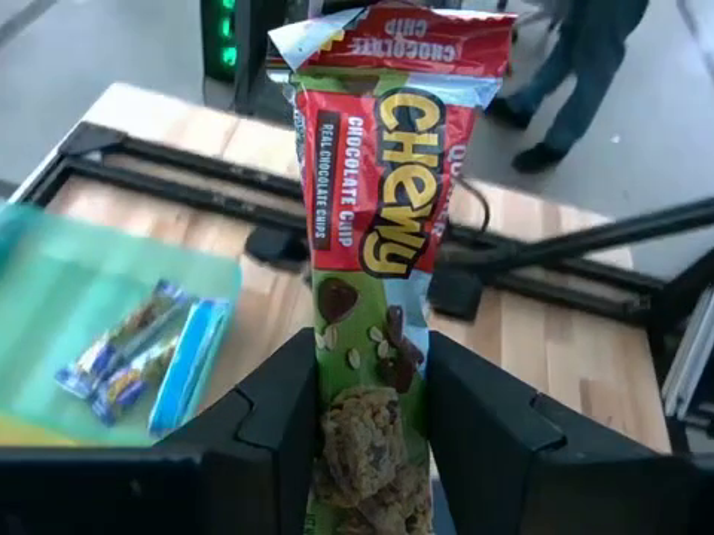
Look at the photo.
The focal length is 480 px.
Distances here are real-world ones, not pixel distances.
The direct distance between the spot at pixel column 580, row 344 and the spot at pixel column 583, row 43 works out to 162.6 cm.
Of the two, the spot at pixel column 97, row 192 and the spot at pixel column 682, row 94, the one nearest the camera is the spot at pixel column 97, row 192.
By my estimate, the spot at pixel column 583, row 43 is 179.0 cm from the camera.
The distance of the spot at pixel column 274, row 283 from the spot at pixel column 682, row 115 is about 293.9 cm.
From the viewpoint of this photo, the spot at pixel column 580, row 344 is 56.5 cm away.
Taking the spot at pixel column 391, row 162 as the reference, the spot at pixel column 682, row 115 is farther away by 258.2 cm.
The distance from the camera to the spot at pixel column 274, row 283 comes out to 53.5 cm.
